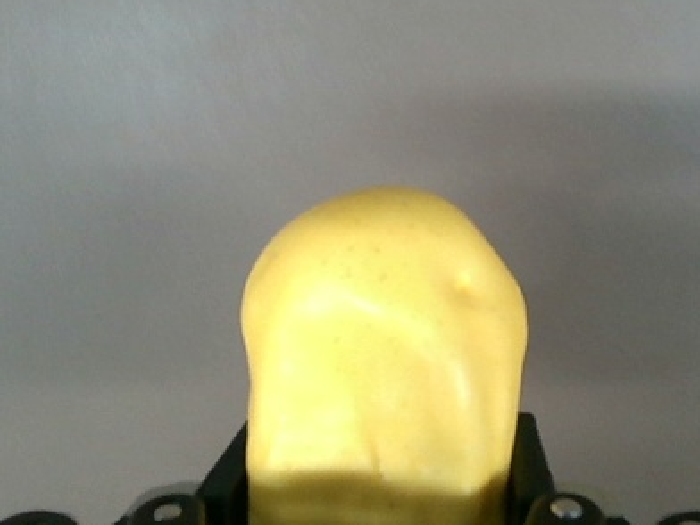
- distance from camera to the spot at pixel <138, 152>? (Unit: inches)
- 11.8 in
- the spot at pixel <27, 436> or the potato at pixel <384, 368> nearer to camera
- the potato at pixel <384, 368>
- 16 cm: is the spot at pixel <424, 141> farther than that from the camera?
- yes
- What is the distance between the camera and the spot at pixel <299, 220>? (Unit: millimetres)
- 129 mm
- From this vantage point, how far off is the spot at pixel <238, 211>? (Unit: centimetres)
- 30.2 cm
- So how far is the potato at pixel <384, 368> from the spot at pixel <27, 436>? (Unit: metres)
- 0.276 m
